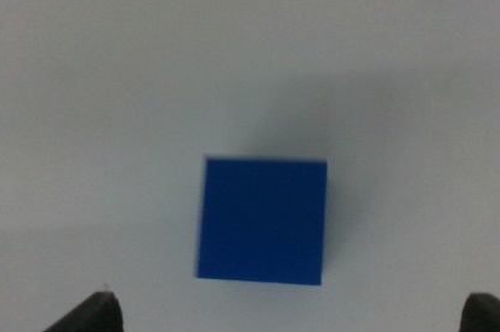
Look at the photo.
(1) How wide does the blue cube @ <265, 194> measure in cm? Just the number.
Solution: 4.8
